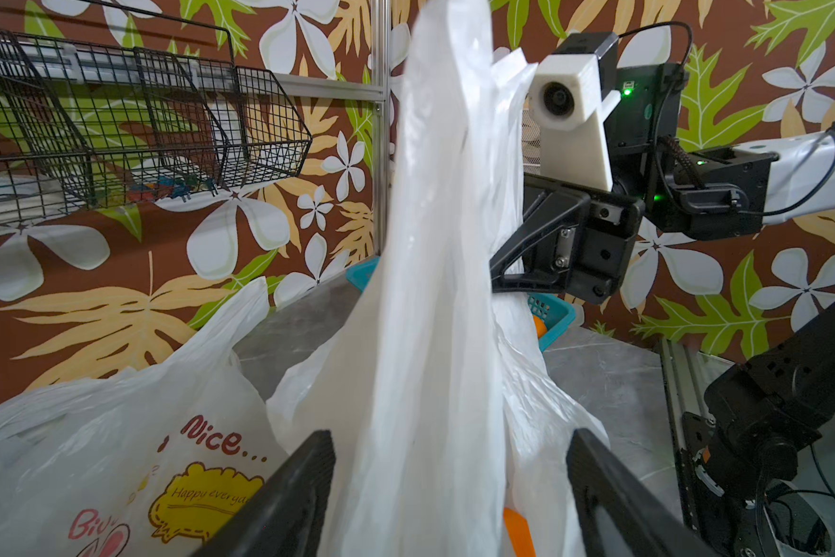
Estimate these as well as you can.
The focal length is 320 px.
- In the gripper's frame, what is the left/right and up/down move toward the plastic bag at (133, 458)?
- Go 28.2 cm left and 18.2 cm down.
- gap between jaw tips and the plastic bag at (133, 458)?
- Looks like 35.6 cm.
